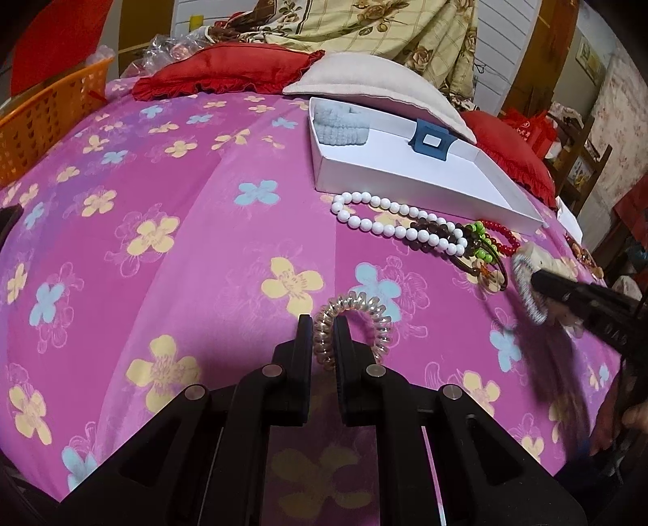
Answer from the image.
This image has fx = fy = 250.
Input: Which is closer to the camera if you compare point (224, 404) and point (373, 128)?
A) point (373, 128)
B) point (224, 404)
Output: B)
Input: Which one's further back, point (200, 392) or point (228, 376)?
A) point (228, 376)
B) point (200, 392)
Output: A)
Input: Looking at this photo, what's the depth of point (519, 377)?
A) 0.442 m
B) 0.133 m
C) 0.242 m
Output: B)
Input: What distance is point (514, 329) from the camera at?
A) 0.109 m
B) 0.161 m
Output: B)
